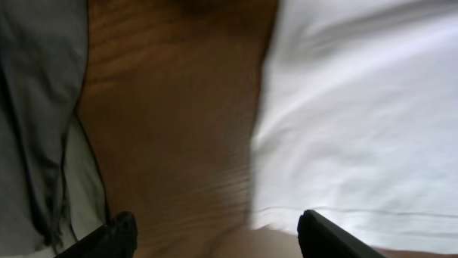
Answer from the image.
If the goal is to get the white fabric at (354, 144) nearer the photo's vertical midline, should I tap its left or right side?

Right.

The white fabric at (354, 144) gets reached by a sideways scan starting at the image centre if the scan goes which way, left or right?

Right.

